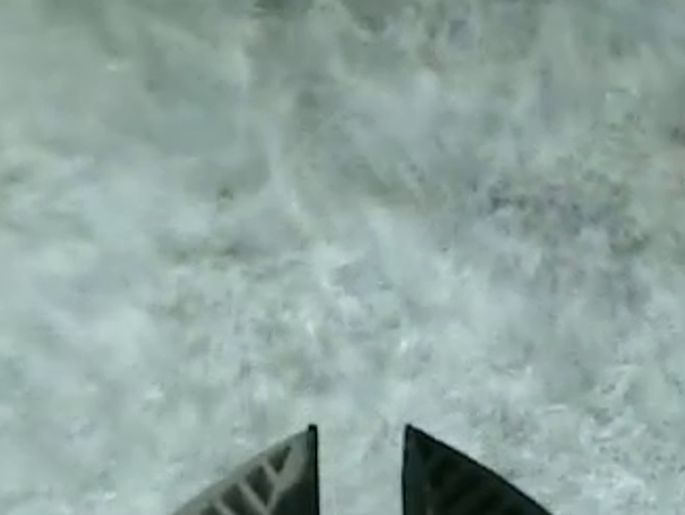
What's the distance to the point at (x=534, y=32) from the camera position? Roughly 6.0 inches
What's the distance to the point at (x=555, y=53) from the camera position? Roughly 6.1 inches
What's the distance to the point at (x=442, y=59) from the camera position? Roughly 6.0 inches
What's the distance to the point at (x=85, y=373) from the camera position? Roughly 6.8 inches
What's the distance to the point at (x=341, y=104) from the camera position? Roughly 6.1 inches
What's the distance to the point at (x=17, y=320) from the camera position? Roughly 6.5 inches
